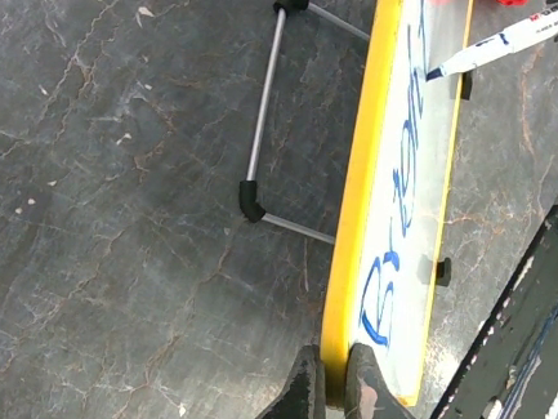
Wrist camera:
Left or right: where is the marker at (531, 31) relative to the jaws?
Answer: right
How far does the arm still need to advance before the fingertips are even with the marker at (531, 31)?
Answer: about 128 millimeters
